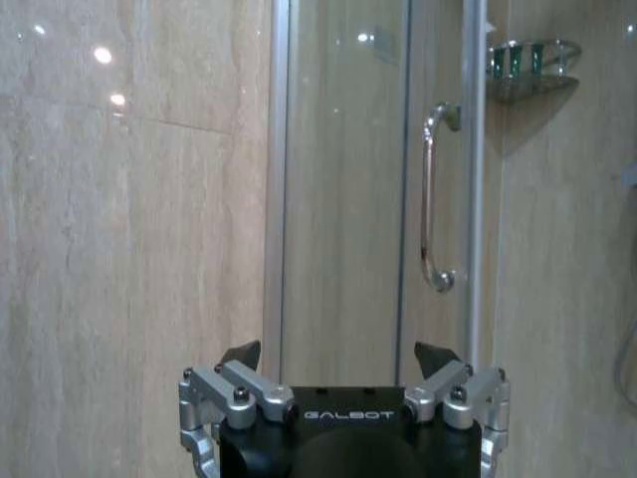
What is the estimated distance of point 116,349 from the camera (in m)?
0.58

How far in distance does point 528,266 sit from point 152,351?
3.516ft

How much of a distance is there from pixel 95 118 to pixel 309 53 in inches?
15.67

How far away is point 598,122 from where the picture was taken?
0.89 metres

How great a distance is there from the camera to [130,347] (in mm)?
594

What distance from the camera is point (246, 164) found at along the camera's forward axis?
0.68 metres

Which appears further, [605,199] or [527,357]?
[527,357]

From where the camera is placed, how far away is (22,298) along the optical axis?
0.52 m

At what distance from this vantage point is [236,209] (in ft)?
2.21

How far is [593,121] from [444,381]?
1.07 metres

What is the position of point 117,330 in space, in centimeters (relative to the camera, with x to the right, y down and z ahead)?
(-37.2, 11.7, 58.3)

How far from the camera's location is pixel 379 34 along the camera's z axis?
1.493ft

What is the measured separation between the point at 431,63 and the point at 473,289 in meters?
0.20

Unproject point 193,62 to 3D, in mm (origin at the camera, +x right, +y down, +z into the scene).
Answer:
(-250, -263, 625)

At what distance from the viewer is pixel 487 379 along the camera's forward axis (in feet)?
0.49

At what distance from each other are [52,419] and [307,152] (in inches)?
22.26

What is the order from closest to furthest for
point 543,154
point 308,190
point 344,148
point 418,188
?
point 418,188, point 344,148, point 308,190, point 543,154

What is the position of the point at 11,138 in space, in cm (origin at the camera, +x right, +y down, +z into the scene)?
(-48.9, -12.3, 50.7)

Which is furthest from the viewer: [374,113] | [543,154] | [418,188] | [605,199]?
[543,154]

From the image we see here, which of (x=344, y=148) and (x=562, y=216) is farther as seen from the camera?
(x=562, y=216)

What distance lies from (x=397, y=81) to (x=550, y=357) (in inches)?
35.91

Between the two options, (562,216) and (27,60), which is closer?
(27,60)

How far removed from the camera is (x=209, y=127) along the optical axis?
64.4cm
